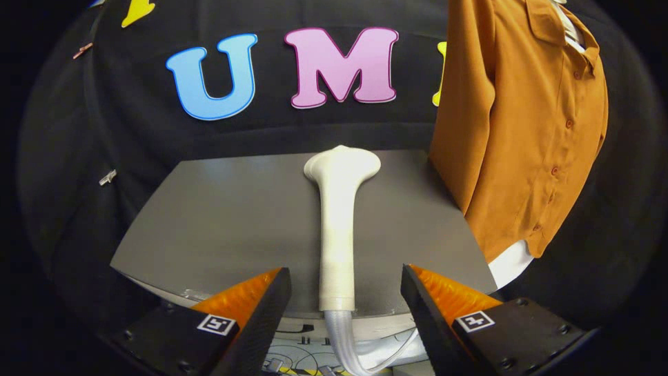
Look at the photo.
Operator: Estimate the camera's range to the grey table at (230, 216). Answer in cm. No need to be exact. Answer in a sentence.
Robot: From where the picture was taken, the grey table at (230, 216) is about 29 centimeters away.
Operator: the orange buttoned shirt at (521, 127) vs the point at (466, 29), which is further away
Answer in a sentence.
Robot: Of the orange buttoned shirt at (521, 127) and the point at (466, 29), the more distant from the viewpoint is the orange buttoned shirt at (521, 127).
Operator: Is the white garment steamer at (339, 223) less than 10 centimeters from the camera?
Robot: No.
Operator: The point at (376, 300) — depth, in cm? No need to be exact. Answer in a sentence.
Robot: From where the picture was taken, the point at (376, 300) is about 19 centimeters away.
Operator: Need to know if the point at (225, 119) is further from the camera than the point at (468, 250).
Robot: Yes.
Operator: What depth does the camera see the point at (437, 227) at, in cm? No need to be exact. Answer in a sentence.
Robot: The z-distance from the camera to the point at (437, 227) is 26 centimeters.
